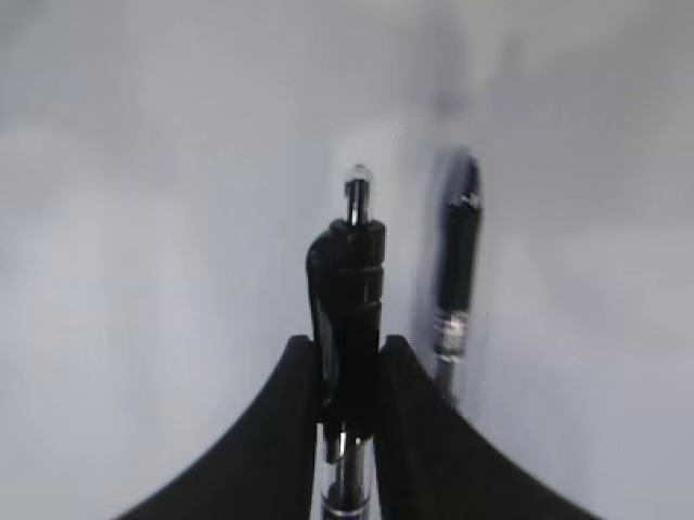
> whether pixel (502, 20) is farther from the viewer than the held pen @ (347, 294)
(a) No (b) Yes
(b) Yes
> What distance separates pixel (126, 174) from the camera?
(a) 1062 mm (b) 179 mm (c) 324 mm (d) 587 mm
(b) 179 mm
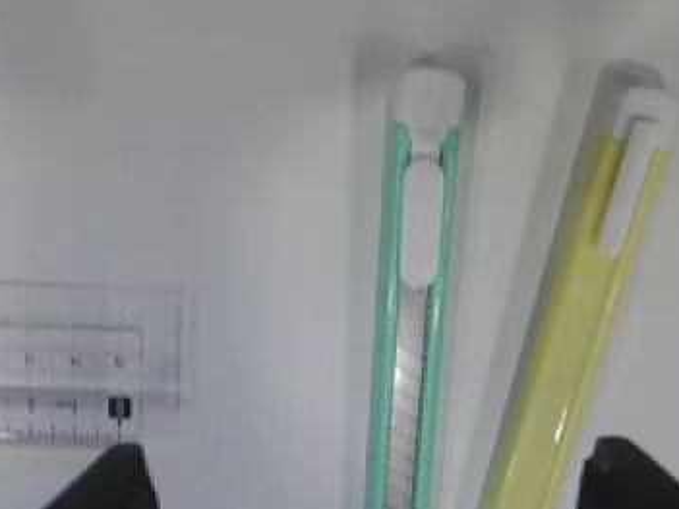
> What distance separates the yellow knife @ (569, 335) from the camera?
(a) 124 mm (b) 70 mm (c) 218 mm (d) 40 mm
(c) 218 mm
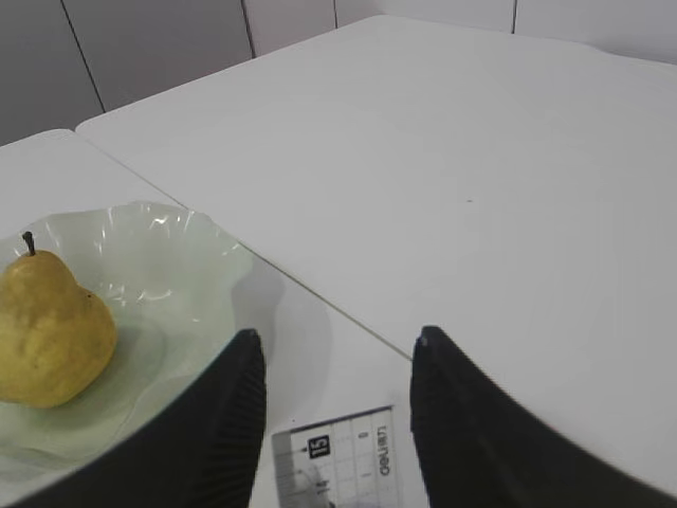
> What distance separates pixel (559, 153) from the camera?
(a) 248 mm (b) 510 mm
(b) 510 mm
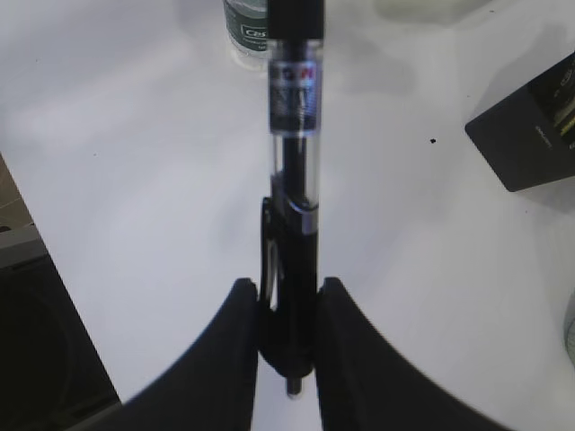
> What distance separates the pen @ (293, 134) from the camera?
(a) 56 mm (b) 99 mm
(b) 99 mm
